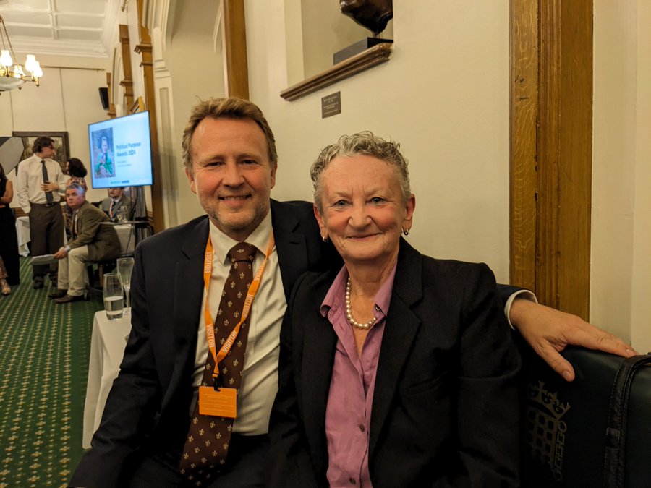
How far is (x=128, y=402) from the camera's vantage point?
4.83ft

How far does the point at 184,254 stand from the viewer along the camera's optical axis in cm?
158

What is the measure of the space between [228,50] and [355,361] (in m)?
2.29

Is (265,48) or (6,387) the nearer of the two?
(265,48)

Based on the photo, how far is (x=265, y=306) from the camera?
1535 millimetres

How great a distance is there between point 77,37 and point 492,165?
10.8 metres

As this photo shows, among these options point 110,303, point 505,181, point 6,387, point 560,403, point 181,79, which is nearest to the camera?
point 560,403

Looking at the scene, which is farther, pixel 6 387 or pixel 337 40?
pixel 6 387

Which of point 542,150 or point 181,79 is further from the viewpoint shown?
point 181,79

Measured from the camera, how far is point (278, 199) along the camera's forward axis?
2756 millimetres

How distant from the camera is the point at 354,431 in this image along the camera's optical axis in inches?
45.8

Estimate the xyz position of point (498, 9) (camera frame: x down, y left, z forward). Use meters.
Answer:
(-0.63, -0.46, 1.28)

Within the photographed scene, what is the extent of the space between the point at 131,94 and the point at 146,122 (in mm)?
2600

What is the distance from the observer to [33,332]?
4.48m

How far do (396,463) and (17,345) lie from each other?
4210 mm

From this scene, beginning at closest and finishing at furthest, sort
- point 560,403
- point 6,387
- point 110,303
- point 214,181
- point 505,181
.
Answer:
point 560,403 → point 505,181 → point 214,181 → point 110,303 → point 6,387

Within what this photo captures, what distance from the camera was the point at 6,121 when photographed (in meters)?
9.96

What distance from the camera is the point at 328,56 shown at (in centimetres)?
259

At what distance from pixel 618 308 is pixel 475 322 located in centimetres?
40

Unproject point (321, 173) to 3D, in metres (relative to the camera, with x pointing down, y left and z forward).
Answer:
(-0.19, 0.01, 1.29)

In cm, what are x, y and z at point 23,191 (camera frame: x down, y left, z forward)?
(-72, 416, 664)

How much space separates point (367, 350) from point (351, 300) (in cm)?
16

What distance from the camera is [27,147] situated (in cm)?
1019
